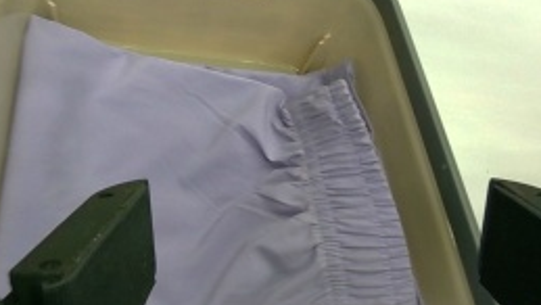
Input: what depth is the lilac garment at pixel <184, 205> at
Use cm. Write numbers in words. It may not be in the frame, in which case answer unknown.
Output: Twenty-three centimetres.
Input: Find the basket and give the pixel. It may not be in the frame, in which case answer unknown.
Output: <425, 132>
